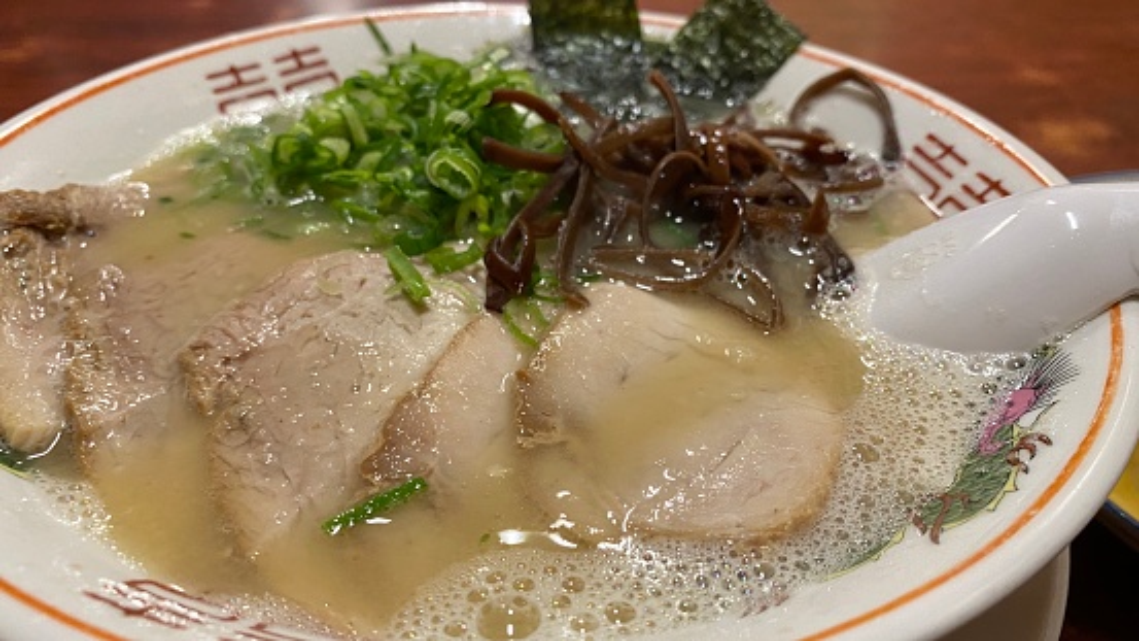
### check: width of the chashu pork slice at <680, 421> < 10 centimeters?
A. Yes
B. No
A

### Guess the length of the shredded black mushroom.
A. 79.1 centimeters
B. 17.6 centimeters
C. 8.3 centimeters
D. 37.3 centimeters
C

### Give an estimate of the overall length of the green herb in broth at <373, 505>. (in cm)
1.8 centimeters

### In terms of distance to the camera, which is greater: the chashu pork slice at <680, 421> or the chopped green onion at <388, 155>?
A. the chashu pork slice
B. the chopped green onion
B

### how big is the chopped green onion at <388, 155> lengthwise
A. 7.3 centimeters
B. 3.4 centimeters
A

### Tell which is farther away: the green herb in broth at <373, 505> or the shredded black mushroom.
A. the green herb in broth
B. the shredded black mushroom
B

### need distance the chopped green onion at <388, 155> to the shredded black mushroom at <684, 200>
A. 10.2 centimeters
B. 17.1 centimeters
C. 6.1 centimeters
C

